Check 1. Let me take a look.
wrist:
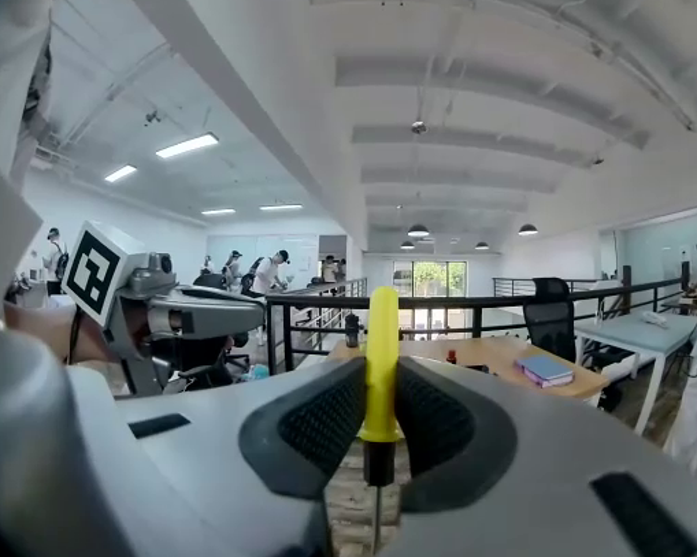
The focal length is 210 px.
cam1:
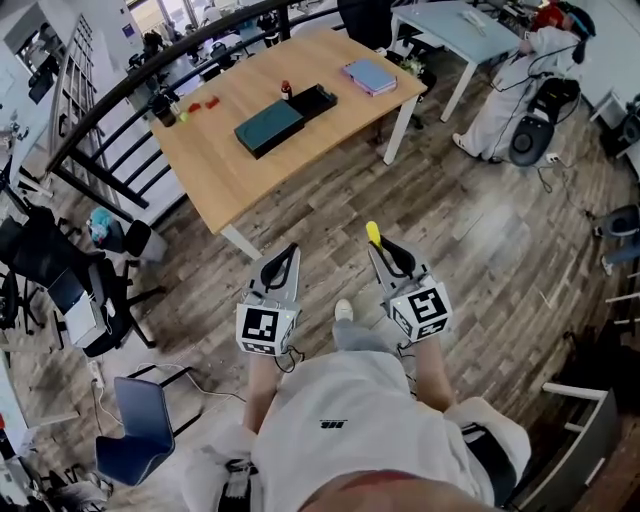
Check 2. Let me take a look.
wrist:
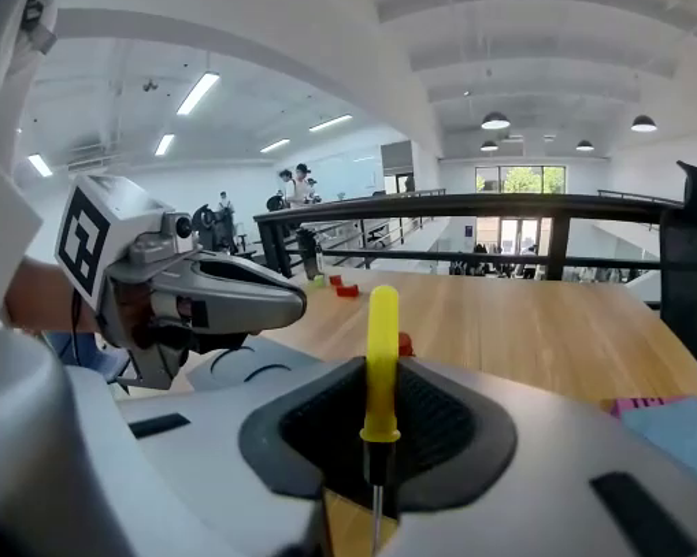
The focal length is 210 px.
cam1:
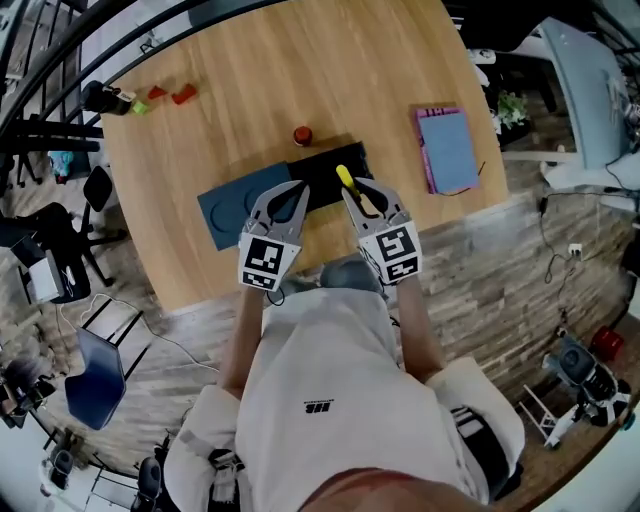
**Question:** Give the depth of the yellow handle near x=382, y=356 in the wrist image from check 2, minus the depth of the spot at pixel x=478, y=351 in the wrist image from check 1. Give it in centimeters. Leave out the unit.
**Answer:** -89

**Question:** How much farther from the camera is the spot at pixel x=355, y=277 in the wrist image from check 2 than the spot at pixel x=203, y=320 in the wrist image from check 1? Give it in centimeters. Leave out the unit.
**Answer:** 61

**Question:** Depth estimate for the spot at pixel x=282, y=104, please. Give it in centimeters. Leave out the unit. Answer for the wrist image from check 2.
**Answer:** 390

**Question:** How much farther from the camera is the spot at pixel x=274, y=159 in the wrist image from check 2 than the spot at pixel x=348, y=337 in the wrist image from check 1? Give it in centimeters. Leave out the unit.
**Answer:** 505

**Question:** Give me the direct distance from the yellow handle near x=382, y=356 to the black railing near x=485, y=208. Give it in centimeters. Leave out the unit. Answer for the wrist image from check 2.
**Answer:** 70

